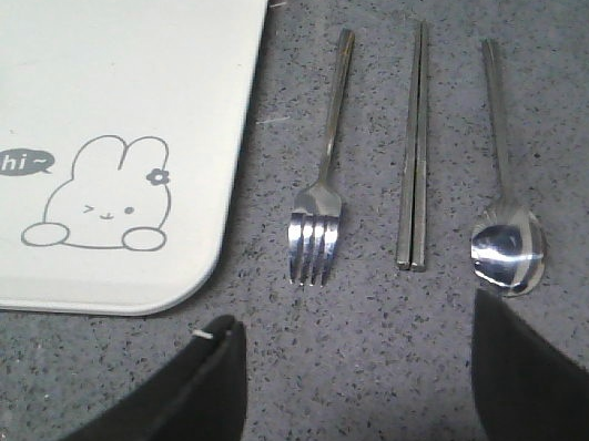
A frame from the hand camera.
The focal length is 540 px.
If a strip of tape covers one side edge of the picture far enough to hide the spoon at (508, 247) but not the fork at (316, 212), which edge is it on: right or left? right
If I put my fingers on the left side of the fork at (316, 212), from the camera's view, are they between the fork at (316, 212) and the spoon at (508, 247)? no
